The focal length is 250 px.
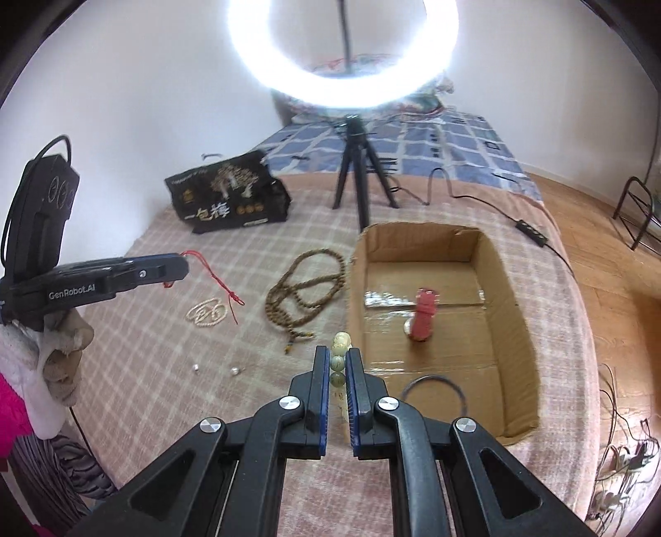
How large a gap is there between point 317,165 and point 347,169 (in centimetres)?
28.9

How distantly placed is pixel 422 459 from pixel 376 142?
34.08 inches

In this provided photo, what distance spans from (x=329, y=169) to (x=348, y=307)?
49.1 centimetres

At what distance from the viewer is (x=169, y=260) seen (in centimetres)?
15.4

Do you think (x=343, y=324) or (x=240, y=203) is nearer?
(x=343, y=324)

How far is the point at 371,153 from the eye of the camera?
0.336 metres

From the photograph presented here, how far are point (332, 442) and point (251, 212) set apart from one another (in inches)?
15.51

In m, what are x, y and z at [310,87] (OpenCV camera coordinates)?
(-0.028, -0.249, 0.244)

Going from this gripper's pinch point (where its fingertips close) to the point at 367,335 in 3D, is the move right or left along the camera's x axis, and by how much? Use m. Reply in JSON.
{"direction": "right", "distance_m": 0.038}

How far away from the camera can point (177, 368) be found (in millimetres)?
287

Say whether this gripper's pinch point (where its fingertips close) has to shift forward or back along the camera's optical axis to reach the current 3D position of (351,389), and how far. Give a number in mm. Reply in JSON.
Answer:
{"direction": "back", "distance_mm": 44}

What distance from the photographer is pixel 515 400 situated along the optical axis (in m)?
0.181

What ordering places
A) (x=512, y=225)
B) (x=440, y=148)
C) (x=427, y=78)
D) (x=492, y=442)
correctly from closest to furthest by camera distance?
(x=492, y=442) < (x=427, y=78) < (x=512, y=225) < (x=440, y=148)

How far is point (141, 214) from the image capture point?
0.530 m

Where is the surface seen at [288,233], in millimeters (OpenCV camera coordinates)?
(-78, -94, 432)

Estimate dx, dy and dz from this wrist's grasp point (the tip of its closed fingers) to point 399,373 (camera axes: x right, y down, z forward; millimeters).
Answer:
(68, 53, 118)

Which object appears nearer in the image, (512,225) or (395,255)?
(395,255)

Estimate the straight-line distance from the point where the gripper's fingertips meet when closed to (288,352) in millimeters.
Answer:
170

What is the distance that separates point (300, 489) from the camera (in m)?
0.185

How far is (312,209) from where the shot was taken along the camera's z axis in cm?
47.3

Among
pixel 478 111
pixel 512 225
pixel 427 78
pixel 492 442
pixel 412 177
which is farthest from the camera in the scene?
pixel 478 111

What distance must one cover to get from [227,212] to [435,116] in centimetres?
95.1

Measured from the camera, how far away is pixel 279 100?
0.963 metres

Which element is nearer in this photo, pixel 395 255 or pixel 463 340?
pixel 463 340

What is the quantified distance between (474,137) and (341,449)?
107.9 cm

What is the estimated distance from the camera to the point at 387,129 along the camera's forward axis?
0.827 meters

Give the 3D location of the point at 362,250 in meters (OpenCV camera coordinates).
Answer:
(0.037, -0.045, 0.313)
